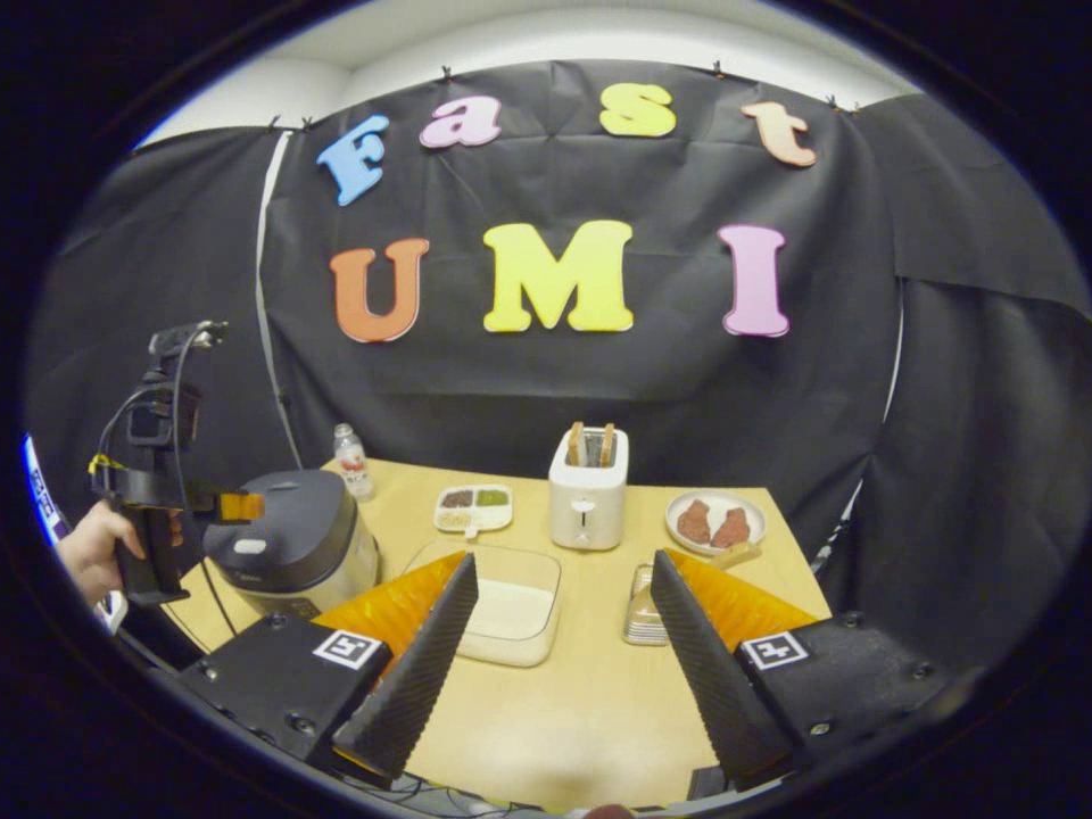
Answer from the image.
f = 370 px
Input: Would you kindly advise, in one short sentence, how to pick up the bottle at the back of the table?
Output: Grip it gently around its sides and keep it upright.
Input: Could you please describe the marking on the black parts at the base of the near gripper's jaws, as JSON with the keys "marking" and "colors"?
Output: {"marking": "square printed tags", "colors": ["black", "white"]}
Input: Which is nearer to us in this shot, the rice cooker located at (289, 552) or the white toaster located at (589, 490)? Tell me briefly.
Output: The rice cooker.
Input: What would you say the width of the white toaster located at (589, 490) is? I need it in m. Tell me briefly.
Output: The white toaster located at (589, 490): about 0.122 metres.
Input: If I'm looking through this camera, how far away is the small bottle located at (350, 457)? I need it in m. Tell me briefly.
Output: Roughly 0.693 metres.
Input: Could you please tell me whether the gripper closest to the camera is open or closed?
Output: It is open.
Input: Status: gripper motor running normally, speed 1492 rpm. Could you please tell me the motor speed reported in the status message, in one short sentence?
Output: The reported motor speed is 1492 rpm.
